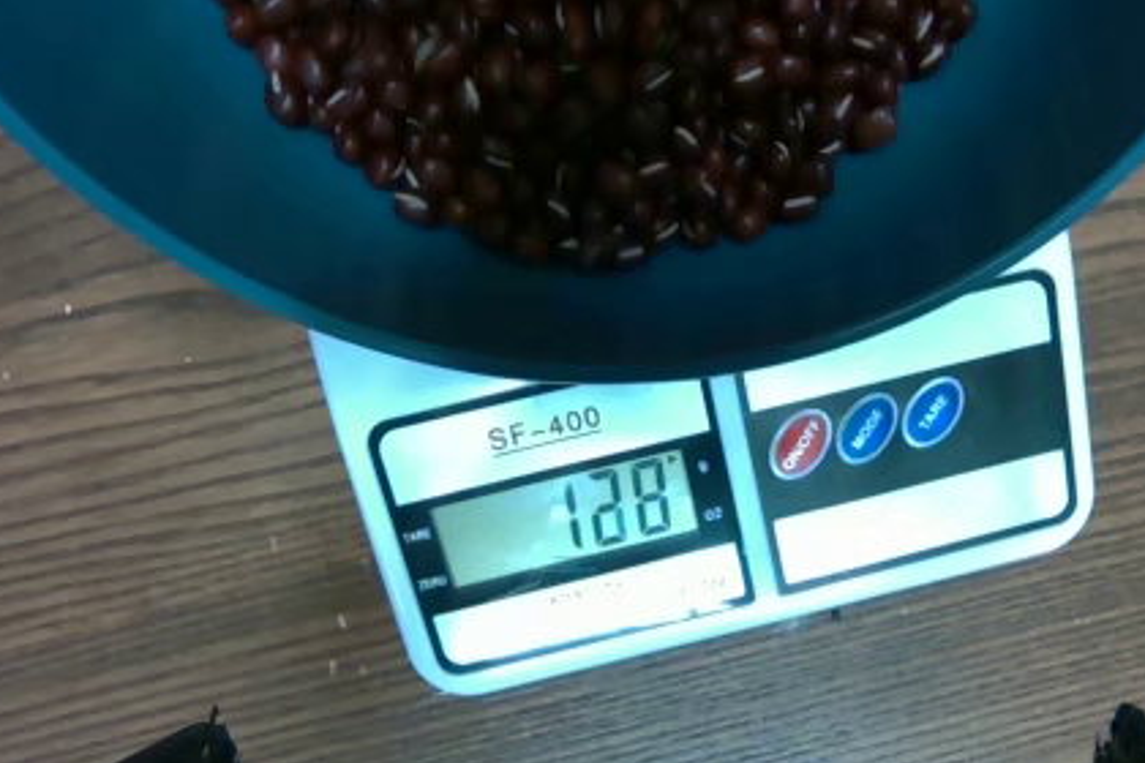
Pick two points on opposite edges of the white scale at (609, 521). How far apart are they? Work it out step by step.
True size ≈ 15.2 cm
Opposite edges: (363, 519), (1085, 422)
Size in the image = √((1085 - 363)² + (519 - 422)²) = 728 px
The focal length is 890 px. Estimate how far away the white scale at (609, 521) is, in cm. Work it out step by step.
Depth = focal length × true size / size in the image = 890 × 15.2 / 728 = 18.6 cm
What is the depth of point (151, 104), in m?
0.113
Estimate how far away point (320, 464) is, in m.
0.195
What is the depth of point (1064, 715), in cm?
21.6
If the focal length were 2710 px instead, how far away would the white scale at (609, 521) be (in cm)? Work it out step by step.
Depth = focal length × true size / size in the image = 2710 × 15.2 / 728 = 56.6 cm
